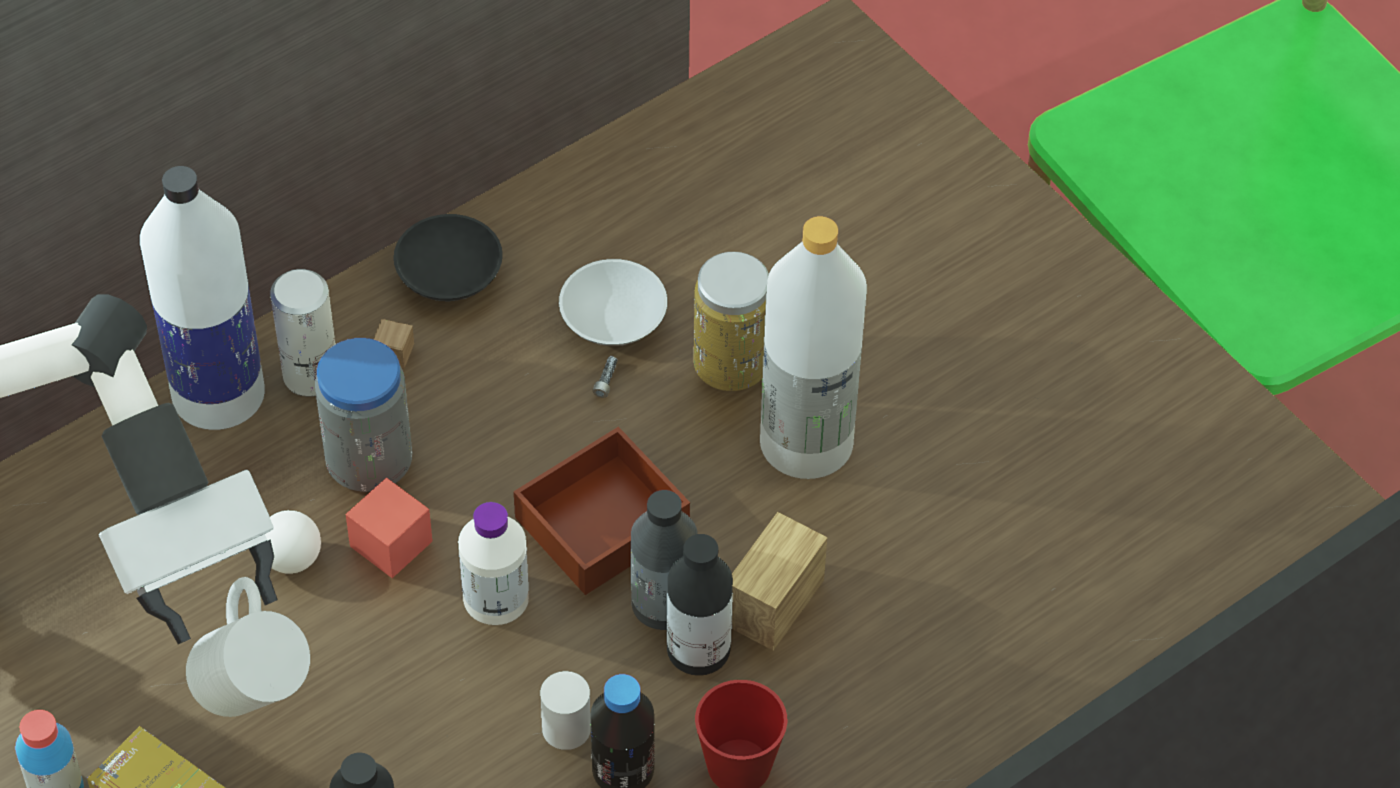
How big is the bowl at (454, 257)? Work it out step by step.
Real size ~ 10.5 cm
Endpoints: (393, 257), (501, 257)
Size in pixels = 501 - 393 = 108 px
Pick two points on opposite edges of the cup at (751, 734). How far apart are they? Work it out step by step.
Real size ~ 7.4 cm
Endpoints: (698, 734), (783, 734)
Size in pixels = 783 - 698 = 85 px
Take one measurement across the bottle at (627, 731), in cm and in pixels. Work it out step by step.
Real size ~ 5.3 cm
Endpoints: (591, 731), (653, 731)
Size in pixels = 653 - 591 = 62 px
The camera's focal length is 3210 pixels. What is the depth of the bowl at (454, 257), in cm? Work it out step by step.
Depth = focal length * real size / size in pixels = 3210 * 10.5 / 108 = 312.1 cm
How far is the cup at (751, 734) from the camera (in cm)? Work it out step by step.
Depth = focal length * real size / size in pixels = 3210 * 7.4 / 85 = 279.5 cm
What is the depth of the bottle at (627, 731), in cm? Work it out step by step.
Depth = focal length * real size / size in pixels = 3210 * 5.3 / 62 = 274.4 cm
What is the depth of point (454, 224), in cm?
315.1
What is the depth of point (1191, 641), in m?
2.478
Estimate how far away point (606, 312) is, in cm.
310.6
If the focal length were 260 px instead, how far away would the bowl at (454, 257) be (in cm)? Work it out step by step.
Depth = focal length * real size / size in pixels = 260 * 10.5 / 108 = 25.3 cm
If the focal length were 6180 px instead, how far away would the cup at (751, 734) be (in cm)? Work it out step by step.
Depth = focal length * real size / size in pixels = 6180 * 7.4 / 85 = 538.0 cm
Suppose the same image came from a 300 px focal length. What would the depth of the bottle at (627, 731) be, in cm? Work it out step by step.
Depth = focal length * real size / size in pixels = 300 * 5.3 / 62 = 25.6 cm
